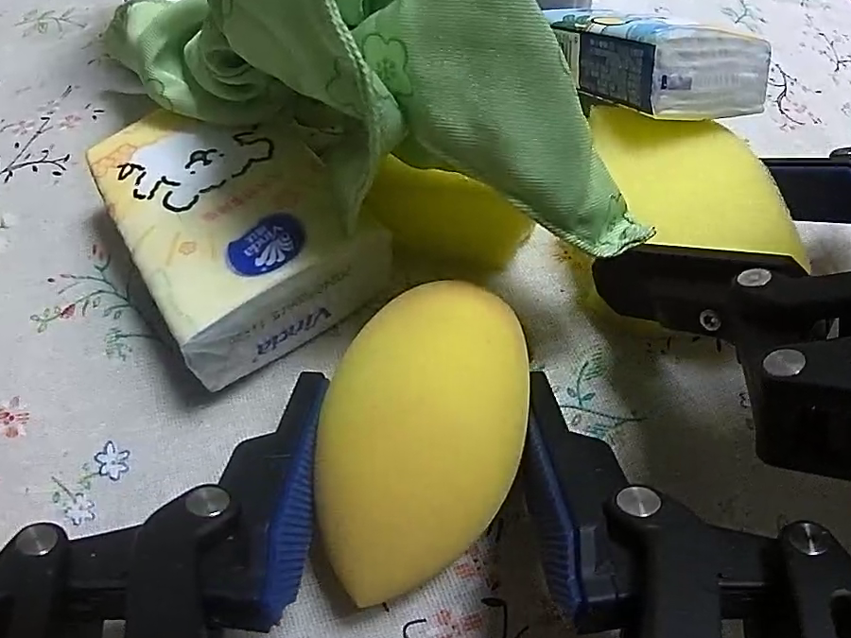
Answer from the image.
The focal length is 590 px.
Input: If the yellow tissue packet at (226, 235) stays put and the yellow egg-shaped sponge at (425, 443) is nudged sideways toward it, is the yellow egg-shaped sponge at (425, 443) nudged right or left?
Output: Left.
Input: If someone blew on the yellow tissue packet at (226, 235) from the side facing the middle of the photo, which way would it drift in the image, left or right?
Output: Left.
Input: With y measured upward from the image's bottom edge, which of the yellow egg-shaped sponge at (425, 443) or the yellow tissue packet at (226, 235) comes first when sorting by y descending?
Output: The yellow tissue packet.
